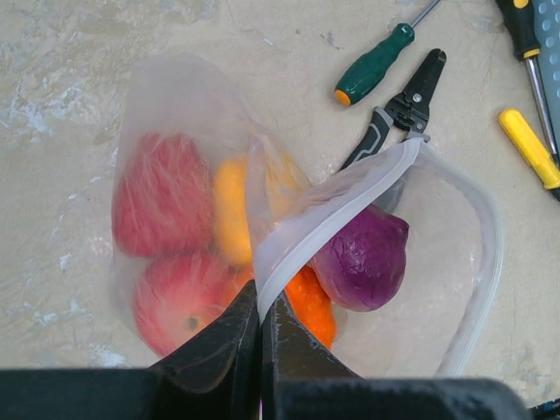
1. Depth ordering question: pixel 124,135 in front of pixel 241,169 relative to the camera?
no
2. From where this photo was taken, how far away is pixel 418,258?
0.369 m
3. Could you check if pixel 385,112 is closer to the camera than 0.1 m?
no
